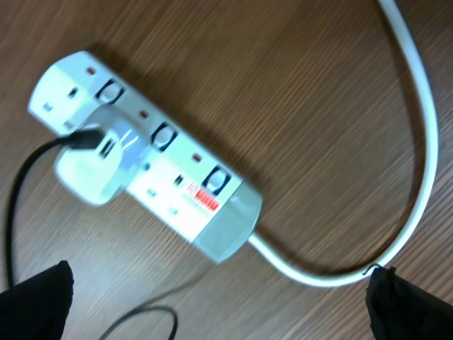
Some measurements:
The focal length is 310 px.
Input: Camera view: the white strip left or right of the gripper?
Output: Right.
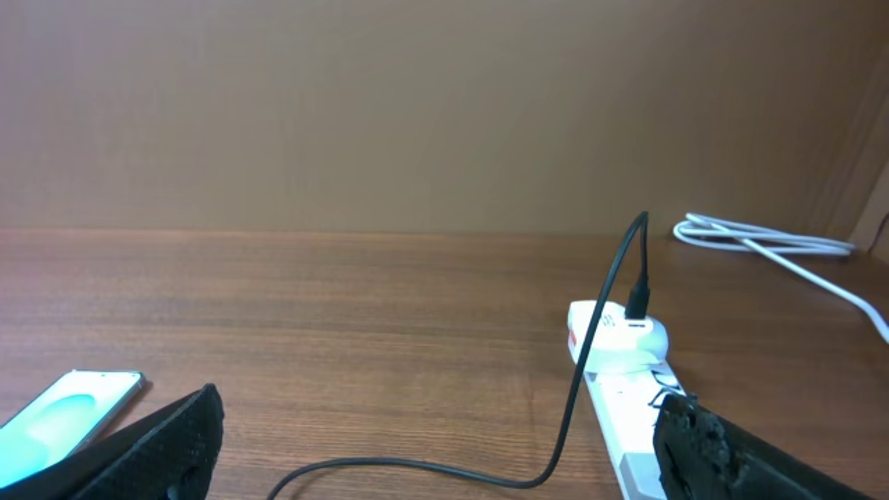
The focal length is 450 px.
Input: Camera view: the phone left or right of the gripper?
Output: Left.
